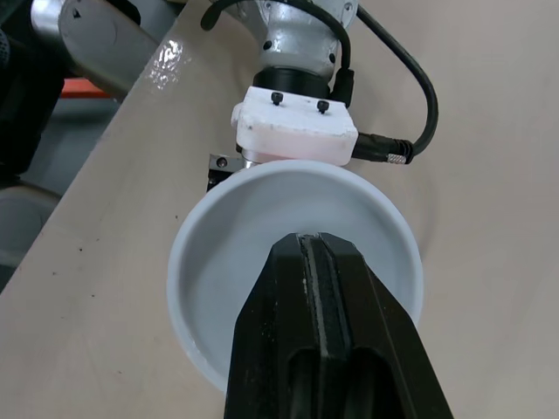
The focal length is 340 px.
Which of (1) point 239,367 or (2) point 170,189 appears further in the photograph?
(2) point 170,189

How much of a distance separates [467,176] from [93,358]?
0.897ft

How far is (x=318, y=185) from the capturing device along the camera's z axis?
3.90 inches

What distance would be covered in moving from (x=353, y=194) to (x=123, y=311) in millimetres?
175

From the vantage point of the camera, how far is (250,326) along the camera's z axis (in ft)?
0.208

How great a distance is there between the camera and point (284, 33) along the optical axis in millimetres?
183

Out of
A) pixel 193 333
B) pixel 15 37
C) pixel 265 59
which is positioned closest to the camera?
pixel 193 333

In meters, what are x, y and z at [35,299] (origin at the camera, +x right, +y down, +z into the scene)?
(-0.151, 0.055, 0.205)

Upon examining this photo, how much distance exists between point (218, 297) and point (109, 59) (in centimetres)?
42.4

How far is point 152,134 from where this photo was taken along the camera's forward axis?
0.229 meters

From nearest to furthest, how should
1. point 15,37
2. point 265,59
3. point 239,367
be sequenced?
1. point 239,367
2. point 265,59
3. point 15,37

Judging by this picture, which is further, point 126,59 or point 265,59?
point 126,59

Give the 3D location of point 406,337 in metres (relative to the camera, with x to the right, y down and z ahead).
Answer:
(0.022, 0.023, 0.061)

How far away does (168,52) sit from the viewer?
241 millimetres

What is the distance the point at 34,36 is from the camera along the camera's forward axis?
0.368 metres

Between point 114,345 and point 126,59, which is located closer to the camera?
point 114,345

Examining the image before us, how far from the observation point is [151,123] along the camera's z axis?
0.757 feet

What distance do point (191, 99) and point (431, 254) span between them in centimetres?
19.6

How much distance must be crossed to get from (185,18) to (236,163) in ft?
0.478

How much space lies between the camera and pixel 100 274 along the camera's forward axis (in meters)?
0.211

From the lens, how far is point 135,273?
0.698 feet

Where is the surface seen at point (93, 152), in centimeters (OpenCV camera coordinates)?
(-12.6, -3.9, 22.5)

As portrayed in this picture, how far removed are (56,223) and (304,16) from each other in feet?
0.638
